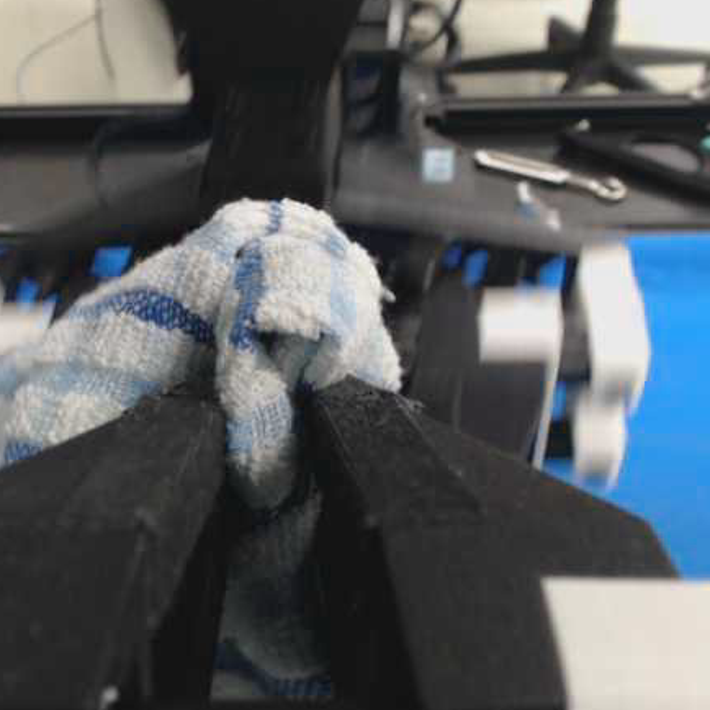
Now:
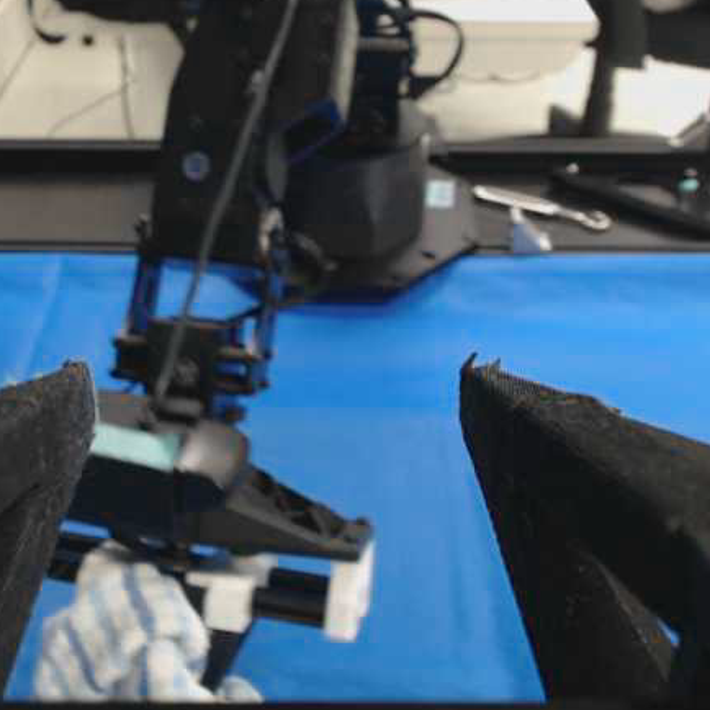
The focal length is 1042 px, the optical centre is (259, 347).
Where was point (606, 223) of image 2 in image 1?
[621, 192]
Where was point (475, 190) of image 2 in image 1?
[476, 155]
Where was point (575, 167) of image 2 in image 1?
[586, 124]
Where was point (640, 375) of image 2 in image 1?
[664, 382]
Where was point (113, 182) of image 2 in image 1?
[78, 154]
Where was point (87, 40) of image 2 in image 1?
out of view
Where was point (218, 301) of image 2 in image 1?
hidden
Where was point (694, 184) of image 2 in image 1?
out of view
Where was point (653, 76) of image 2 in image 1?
out of view
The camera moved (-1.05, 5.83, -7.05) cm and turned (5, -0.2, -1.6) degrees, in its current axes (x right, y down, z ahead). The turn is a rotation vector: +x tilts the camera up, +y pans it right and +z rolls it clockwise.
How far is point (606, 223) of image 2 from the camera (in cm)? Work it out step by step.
Match in image 1: (621, 192)
Lens distortion: small
With the camera's turn undone = (621, 192) rotated by (-5, 0.2, 1.6) degrees = (625, 294)
Disparity in y = 294 − 223 = 71 px
Pixels from centre = 294 − 347 = -53 px
Depth = (focal length × move down − pixels from centre × move ahead) ÷ disparity = (1042 × 5.83 − (-53) × (-7.05)) ÷ 71 = (6074.86 − 373.65) ÷ 71 = 5701.21 ÷ 71 = 80.3 cm
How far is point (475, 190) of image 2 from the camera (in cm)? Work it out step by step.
Match in image 1: (476, 155)
Lens distortion: small
With the camera's turn undone = (476, 155) rotated by (-5, 0.2, 1.6) degrees = (481, 254)
Disparity in y = 254 − 190 = 64 px
Pixels from centre = 254 − 347 = -93 px
Depth = (focal length × move down − pixels from centre × move ahead) ÷ disparity = (1042 × 5.83 − (-93) × (-7.05)) ÷ 64 = (6074.86 − 655.65) ÷ 64 = 5419.21 ÷ 64 = 84.7 cm
